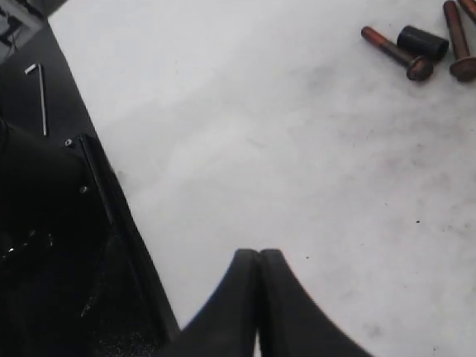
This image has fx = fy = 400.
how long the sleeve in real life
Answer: I'd put the sleeve at 38mm.
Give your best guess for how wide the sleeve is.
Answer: I'd say 18mm.
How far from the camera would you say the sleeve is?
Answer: Roughly 304mm from the viewpoint.
